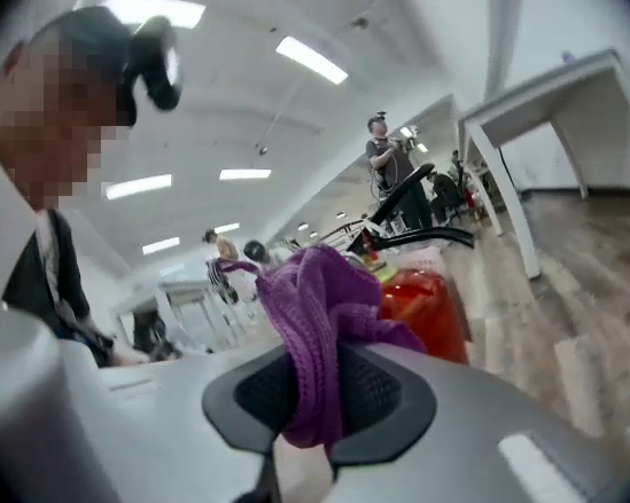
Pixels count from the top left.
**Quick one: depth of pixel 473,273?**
0.784 m

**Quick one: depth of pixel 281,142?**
3.916 m

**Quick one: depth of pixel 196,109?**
2.065 m

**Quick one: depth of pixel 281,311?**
0.093 m

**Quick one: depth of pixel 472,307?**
0.550 m

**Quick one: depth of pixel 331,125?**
3.787 m

